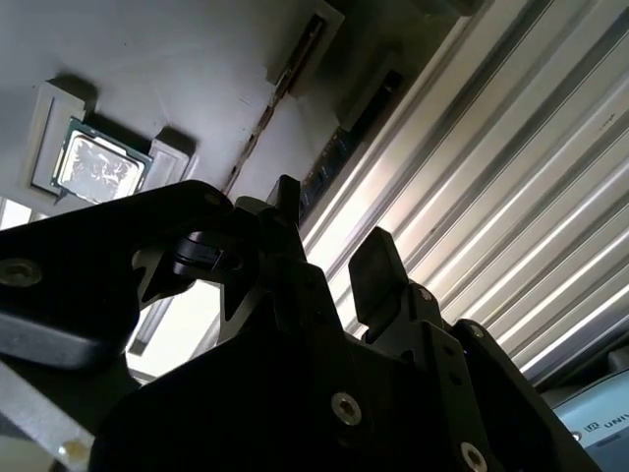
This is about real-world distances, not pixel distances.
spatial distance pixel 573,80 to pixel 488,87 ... 1.6 in
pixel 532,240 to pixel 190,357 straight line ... 9.3 in
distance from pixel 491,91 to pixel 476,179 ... 1.8 in
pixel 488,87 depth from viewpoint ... 7.2 in
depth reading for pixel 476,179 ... 8.2 in
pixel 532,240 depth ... 9.1 in
